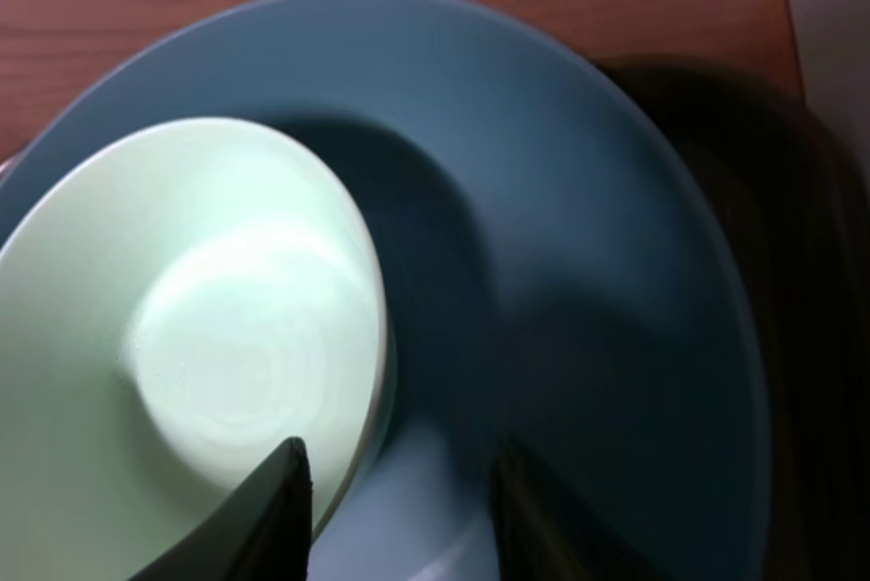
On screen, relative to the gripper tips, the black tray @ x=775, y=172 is higher.
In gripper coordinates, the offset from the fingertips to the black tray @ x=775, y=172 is 102 millimetres right, 42 millimetres up and 67 millimetres forward.
